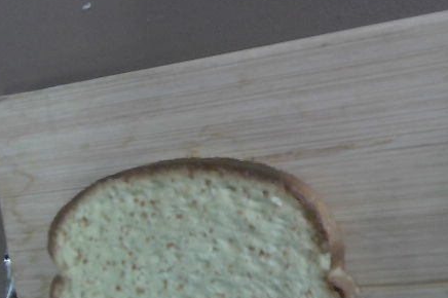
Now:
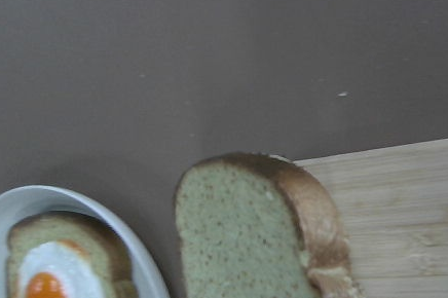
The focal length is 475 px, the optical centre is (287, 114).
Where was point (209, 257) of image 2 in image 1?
moved
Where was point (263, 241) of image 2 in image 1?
moved
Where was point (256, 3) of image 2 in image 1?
out of view
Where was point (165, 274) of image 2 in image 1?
out of view
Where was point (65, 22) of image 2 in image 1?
out of view
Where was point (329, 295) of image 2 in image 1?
moved
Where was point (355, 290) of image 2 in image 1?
moved
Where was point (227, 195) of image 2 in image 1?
moved
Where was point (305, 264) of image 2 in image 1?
moved
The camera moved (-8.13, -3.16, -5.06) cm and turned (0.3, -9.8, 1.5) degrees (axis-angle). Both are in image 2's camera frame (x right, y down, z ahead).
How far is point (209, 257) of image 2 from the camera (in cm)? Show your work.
Match in image 1: it moved, so can't triangulate
Depth by eye ≈ 16.2 cm
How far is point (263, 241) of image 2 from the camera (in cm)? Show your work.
Match in image 1: it moved, so can't triangulate
Depth by eye ≈ 14.9 cm
